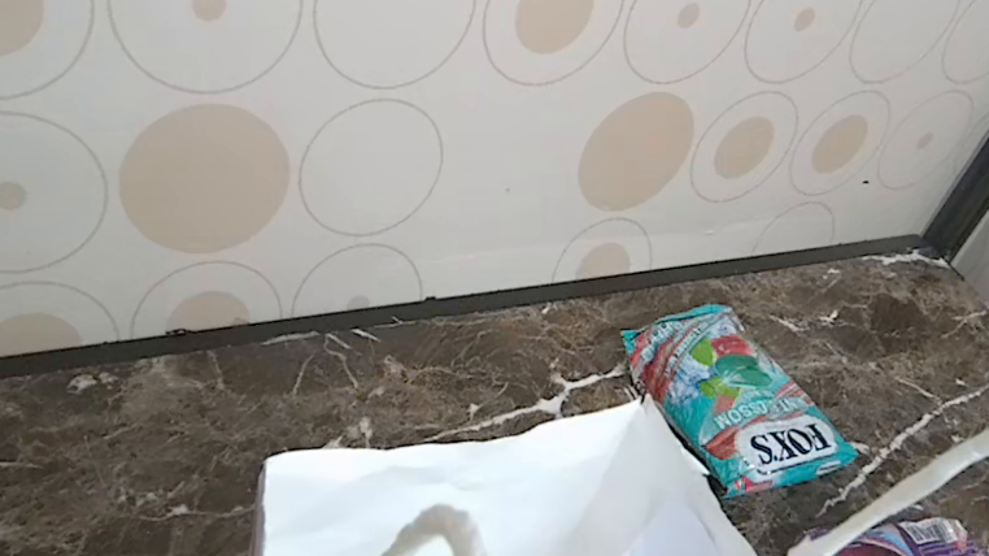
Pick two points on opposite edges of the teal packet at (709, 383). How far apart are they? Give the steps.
Real size: about 14.3 cm
Opposite edges: (655, 323), (797, 482)
Size in pixels = sqrt((797 - 655)^2 + (482 - 323)^2) = 213 px
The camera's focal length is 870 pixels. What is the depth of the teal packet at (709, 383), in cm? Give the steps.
Depth = focal length * real size / size in pixels = 870 * 14.3 / 213 = 58.4 cm
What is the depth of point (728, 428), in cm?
59.1
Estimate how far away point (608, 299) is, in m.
0.717
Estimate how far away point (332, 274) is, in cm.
64.8
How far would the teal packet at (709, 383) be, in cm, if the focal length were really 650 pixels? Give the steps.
Depth = focal length * real size / size in pixels = 650 * 14.3 / 213 = 43.6 cm
